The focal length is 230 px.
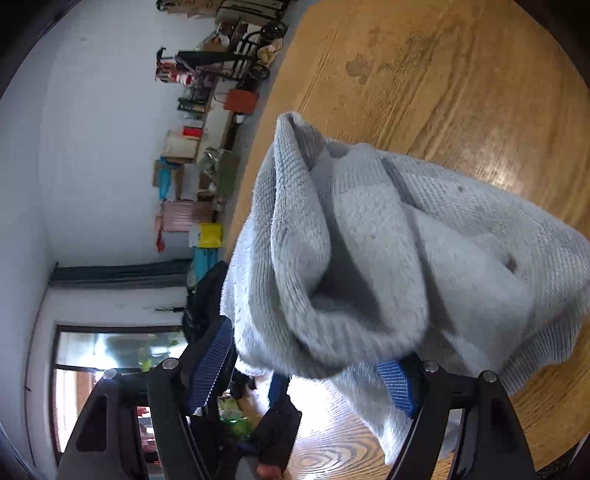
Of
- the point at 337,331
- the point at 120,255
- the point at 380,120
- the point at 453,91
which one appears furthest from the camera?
the point at 120,255

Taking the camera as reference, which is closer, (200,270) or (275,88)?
(275,88)

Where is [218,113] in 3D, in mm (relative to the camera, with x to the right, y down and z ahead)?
(-759, -1418, 1840)

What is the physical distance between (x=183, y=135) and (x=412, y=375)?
250.1cm

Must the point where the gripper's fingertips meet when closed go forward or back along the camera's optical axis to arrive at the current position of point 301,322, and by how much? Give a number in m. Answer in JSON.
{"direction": "back", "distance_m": 0.052}

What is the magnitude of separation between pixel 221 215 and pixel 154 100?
1579 millimetres

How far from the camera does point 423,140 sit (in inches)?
5.63

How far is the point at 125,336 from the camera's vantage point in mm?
2074

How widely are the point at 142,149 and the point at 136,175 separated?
1.042ft

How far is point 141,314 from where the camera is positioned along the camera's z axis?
2329 mm

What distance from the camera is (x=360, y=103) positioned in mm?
197

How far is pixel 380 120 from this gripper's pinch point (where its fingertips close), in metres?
0.19

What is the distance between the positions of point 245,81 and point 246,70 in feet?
0.42

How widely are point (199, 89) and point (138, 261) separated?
2.37 m

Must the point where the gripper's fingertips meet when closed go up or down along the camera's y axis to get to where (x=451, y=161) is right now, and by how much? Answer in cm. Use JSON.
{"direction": "up", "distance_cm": 10.5}

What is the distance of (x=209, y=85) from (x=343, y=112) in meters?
2.01

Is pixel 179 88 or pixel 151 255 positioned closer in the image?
pixel 179 88

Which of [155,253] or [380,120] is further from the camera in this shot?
[155,253]

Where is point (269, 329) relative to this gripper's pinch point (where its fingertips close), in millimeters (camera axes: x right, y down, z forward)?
(-11, -9, -47)

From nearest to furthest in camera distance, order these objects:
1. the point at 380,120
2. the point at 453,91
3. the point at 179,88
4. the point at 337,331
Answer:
the point at 337,331 < the point at 453,91 < the point at 380,120 < the point at 179,88

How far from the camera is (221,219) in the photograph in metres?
2.46

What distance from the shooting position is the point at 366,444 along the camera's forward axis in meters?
0.18

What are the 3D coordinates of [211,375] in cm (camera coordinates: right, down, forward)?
(-3.4, 4.9, 8.0)

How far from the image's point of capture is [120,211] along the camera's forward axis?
2.17 m

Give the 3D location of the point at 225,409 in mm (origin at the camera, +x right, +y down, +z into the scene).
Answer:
(-222, 486, 577)

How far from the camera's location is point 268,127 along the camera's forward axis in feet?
1.31

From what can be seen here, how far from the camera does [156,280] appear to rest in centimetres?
267.0
